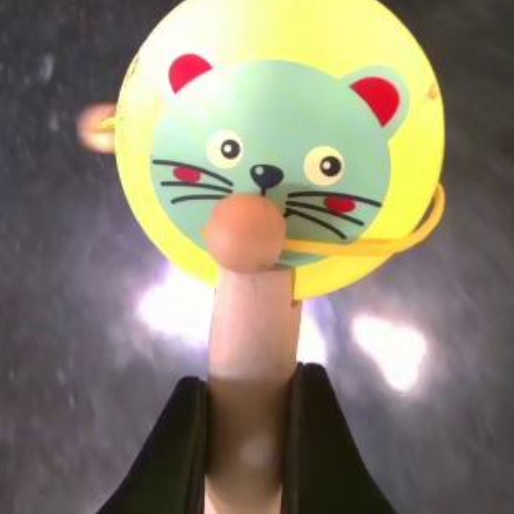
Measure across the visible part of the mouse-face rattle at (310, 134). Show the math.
True span ≈ 5.0 cm
Edges: (115, 121), (445, 143)
Apparent span = √((445 - 115)² + (143 - 121)²) = 331 px
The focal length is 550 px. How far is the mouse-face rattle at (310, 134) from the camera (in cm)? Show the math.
Depth = focal length · true span / apparent span = 550 · 5.0 / 331 = 8.3 cm
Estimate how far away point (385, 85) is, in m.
0.077
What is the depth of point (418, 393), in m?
0.238
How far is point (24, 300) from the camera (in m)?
0.255
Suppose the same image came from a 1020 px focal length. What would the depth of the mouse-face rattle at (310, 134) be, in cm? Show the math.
Depth = focal length · true span / apparent span = 1020 · 5.0 / 331 = 15.4 cm
